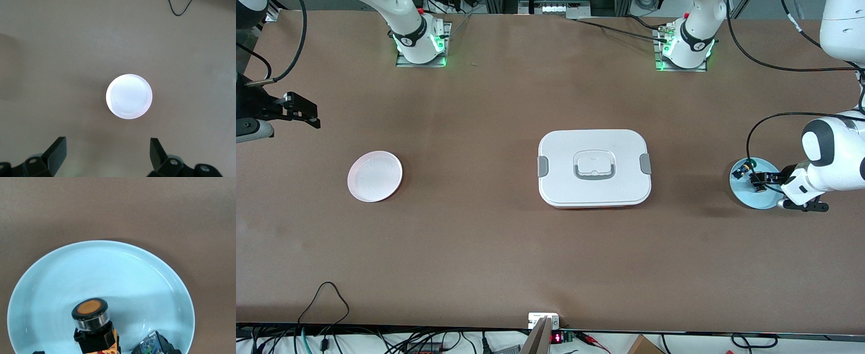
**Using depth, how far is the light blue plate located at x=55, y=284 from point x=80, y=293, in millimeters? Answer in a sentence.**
That's roughly 26 mm.

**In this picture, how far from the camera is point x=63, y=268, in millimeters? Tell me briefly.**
204 mm.

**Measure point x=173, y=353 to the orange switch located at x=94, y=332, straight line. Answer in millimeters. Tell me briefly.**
Around 81 mm, point to point.

